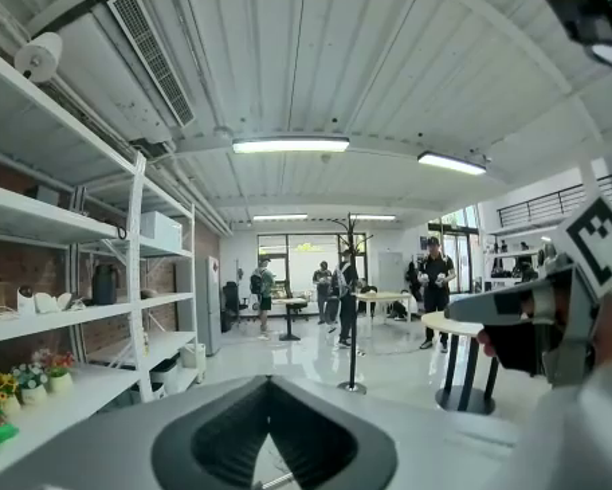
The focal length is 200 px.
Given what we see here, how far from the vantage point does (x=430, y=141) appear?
2.521 metres

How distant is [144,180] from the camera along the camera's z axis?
104.2 centimetres

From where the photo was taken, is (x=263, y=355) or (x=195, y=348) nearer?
(x=195, y=348)

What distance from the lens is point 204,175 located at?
116.84 inches

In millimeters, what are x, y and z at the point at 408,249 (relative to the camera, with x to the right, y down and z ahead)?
(2558, 37, 4991)

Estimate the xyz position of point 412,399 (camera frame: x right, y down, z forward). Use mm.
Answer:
(993, 1269, 1391)

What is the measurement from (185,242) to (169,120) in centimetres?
210.6

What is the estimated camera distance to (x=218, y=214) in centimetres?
389.7

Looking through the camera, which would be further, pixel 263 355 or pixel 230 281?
pixel 230 281

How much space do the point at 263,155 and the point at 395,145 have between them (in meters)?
1.696

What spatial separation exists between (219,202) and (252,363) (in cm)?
312.2

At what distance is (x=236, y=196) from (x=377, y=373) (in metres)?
3.808

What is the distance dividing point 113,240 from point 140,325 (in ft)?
1.837

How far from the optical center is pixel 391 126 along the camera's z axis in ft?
7.530

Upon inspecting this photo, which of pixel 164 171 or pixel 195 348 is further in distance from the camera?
pixel 164 171

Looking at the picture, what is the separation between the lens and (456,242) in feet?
16.146

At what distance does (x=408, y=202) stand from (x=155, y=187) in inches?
187.45

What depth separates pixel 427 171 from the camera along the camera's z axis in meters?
3.306

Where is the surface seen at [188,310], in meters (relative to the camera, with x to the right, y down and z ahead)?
(-1.602, 0.867, 2.380)

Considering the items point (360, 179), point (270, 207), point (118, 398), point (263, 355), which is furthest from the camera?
point (270, 207)

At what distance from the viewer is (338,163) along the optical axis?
310.7cm

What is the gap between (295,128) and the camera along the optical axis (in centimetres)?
226.3

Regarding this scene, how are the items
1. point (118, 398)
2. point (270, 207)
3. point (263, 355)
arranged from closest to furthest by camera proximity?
point (118, 398)
point (263, 355)
point (270, 207)
